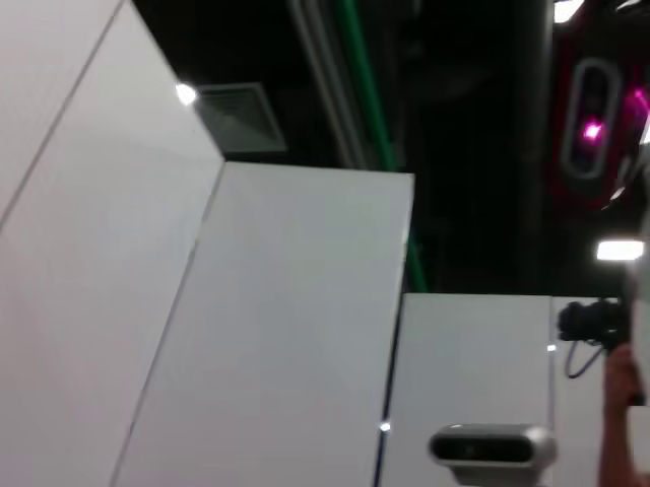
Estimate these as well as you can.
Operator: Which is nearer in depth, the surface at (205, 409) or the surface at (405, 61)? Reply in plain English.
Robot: It's the surface at (205, 409).
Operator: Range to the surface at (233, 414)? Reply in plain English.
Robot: It's roughly 1007 millimetres from the lens.
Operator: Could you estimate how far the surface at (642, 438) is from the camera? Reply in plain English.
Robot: Close to 1358 millimetres.
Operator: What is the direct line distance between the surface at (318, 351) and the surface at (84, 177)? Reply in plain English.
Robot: Around 462 millimetres, point to point.
